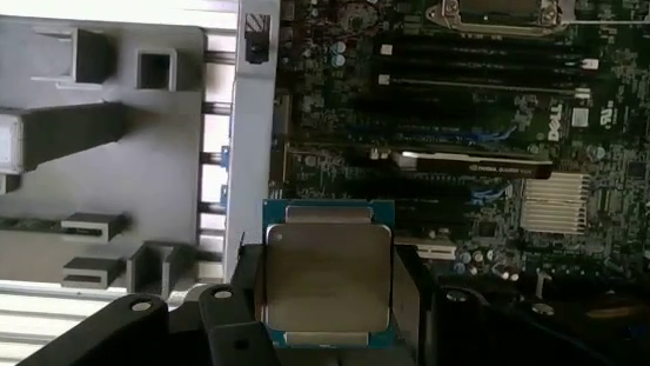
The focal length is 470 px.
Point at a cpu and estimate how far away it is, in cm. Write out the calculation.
Position in the image: (327, 273)
Opposite edges: (327, 201), (327, 346)
Size in the image = 346 − 201 = 145 px
True size ≈ 4.9 cm
Distance from the camera = focal length × true size / size in the image = 470 × 4.9 / 145 = 15.9 cm
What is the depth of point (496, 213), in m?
0.344
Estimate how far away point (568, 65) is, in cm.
33.1
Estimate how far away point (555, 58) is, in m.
0.332
